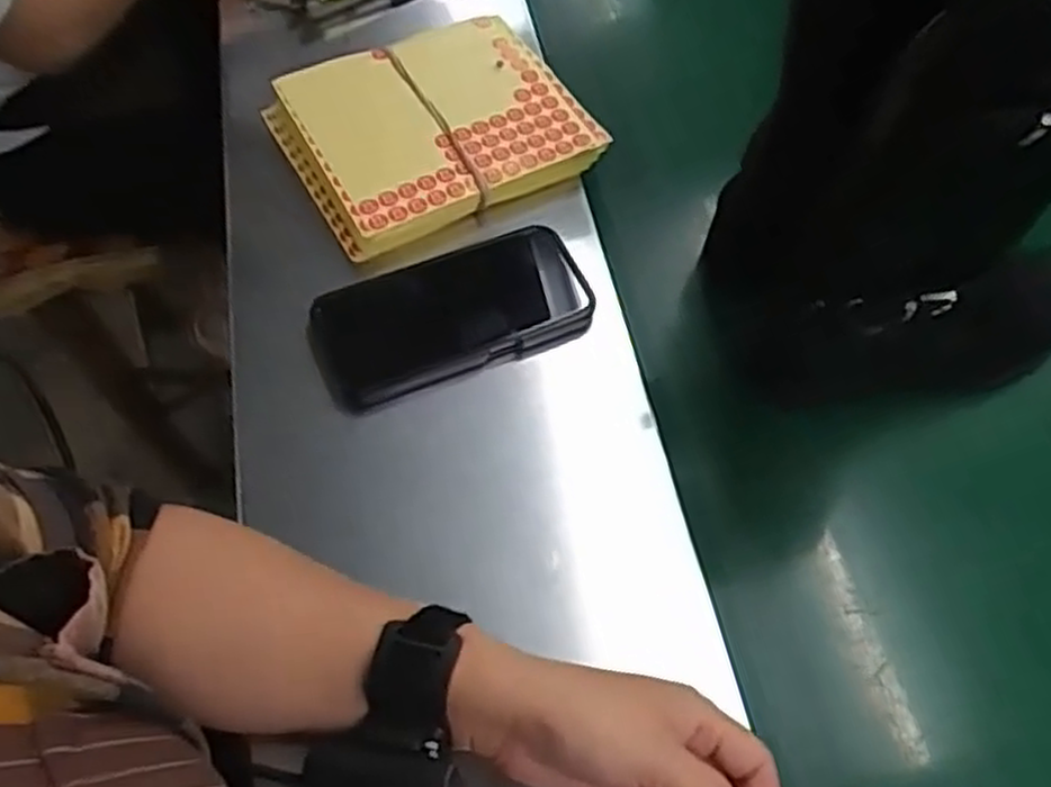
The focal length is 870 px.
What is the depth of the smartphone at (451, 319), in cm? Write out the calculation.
Opposite edges: (317, 366), (581, 272)
Real size parallel to the image plane ≈ 17.6 cm
Size in the image = √((581 − 317)² + (366 − 272)²) = 280 px
Depth = focal length × real size ÷ size in the image = 870 × 17.6 ÷ 280 = 54.7 cm
